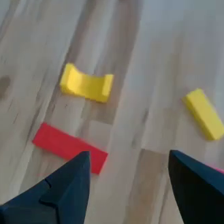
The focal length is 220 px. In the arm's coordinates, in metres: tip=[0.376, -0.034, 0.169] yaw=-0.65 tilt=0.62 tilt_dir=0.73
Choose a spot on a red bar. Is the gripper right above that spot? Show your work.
Red bar: at (69, 147)
Where the gripper would land: (101, 169)
Offset right in the image ≈ -0.040 m
Offset up in the image ≈ 0.025 m
Image right, in the arm's axes = (cos(yaw), sin(yaw)) = (cos(-0.65), sin(-0.65)) = (0.796, -0.605)
Image up, in the arm's axes = (-sin(yaw), cos(yaw)) = (0.605, 0.796)
Move = offset right · image right + offset up · image up = -0.040 · (0.796, -0.605) + 0.025 · (0.605, 0.796) = (-0.017, 0.044) m
New position = tip + move = (0.376, -0.034) + (-0.017, 0.044) = (0.359, 0.010) m
Distance to move = √((-0.017)² + 0.044²) = 0.047 m
Lined up (within 0.02 m)? 0.047 ≥ 0.02, so no
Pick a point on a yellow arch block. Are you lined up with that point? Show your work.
Yellow arch block: at (87, 83)
Where the gripper would land: (101, 169)
Offset right in the image ≈ -0.021 m
Offset up in the image ≈ 0.112 m
Image right, in the arm's axes = (cos(yaw), sin(yaw)) = (cos(-0.65), sin(-0.65)) = (0.796, -0.605)
Image up, in the arm's axes = (-sin(yaw), cos(yaw)) = (0.605, 0.796)
Move = offset right · image right + offset up · image up = -0.021 · (0.796, -0.605) + 0.112 · (0.605, 0.796) = (0.051, 0.102) m
New position = tip + move = (0.376, -0.034) + (0.051, 0.102) = (0.427, 0.068) m
Distance to move = √(0.051² + 0.102²) = 0.114 m
Lined up (within 0.02 m)? 0.114 ≥ 0.02, so no
